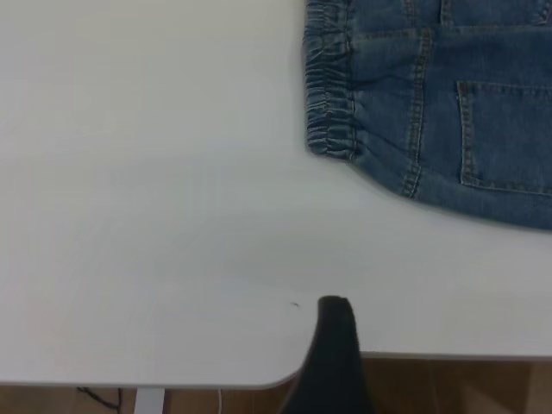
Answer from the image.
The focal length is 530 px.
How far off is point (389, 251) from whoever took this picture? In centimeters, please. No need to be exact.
42 centimeters
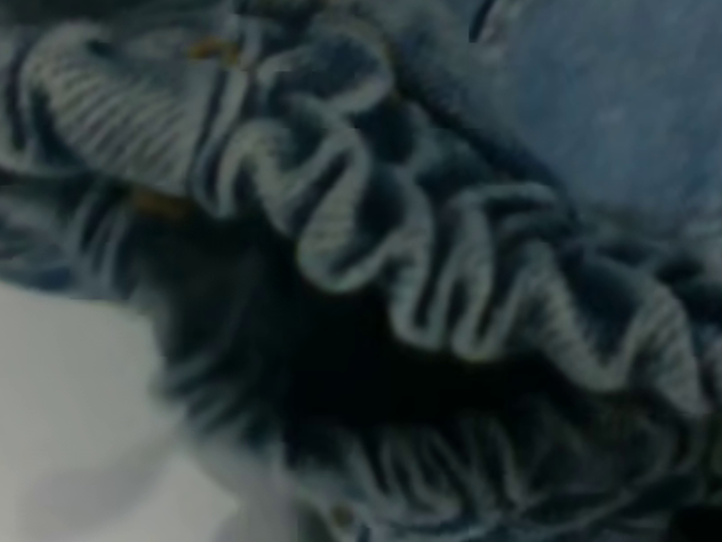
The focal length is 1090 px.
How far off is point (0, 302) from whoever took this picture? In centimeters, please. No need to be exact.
14 centimeters
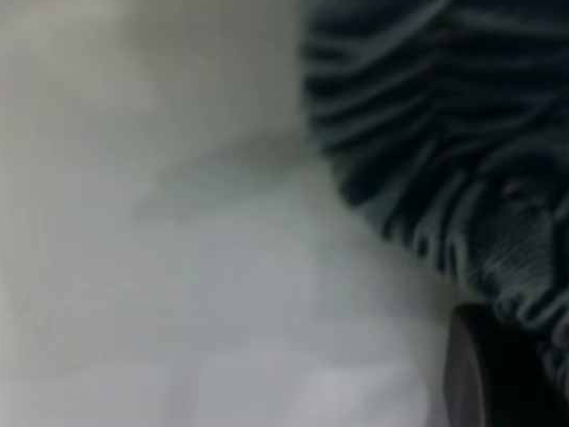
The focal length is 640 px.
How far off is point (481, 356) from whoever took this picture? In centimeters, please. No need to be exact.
11 centimeters
